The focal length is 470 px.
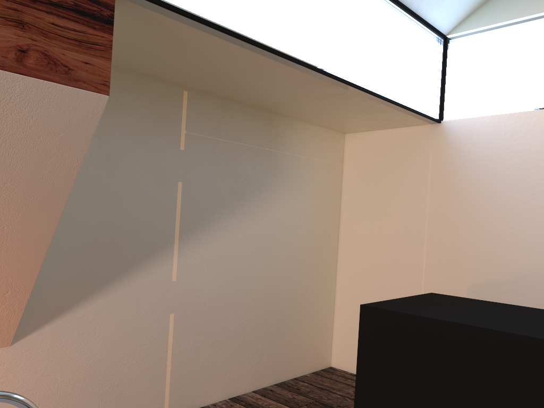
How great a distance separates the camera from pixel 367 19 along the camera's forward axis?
106 inches

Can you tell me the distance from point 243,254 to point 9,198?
1676mm

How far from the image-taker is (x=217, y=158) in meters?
2.89

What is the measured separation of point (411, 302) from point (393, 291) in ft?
3.15

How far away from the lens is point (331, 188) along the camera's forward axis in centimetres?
373

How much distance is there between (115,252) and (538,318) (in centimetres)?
211

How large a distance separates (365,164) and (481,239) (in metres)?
1.05

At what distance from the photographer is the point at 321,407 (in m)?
3.03

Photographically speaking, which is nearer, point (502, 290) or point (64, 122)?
point (64, 122)

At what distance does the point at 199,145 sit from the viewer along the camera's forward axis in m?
2.79

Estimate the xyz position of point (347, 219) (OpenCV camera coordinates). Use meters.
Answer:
(0.61, -0.03, 3.79)

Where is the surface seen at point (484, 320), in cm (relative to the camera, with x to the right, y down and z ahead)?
(95, 44, 212)

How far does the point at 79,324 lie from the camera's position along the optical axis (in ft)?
7.63

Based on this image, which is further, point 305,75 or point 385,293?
point 385,293

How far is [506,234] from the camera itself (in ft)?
9.69

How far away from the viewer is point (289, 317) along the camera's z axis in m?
3.46

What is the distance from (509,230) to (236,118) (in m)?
1.86

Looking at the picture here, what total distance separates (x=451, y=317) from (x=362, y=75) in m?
1.41

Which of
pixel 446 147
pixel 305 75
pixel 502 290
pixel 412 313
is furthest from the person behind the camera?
pixel 446 147

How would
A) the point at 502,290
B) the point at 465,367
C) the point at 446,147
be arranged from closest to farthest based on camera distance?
the point at 465,367 → the point at 502,290 → the point at 446,147

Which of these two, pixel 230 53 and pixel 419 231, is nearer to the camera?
pixel 230 53

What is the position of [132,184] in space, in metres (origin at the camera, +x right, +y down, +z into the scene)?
(-0.74, -0.20, 2.49)

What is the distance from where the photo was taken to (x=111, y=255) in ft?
7.94
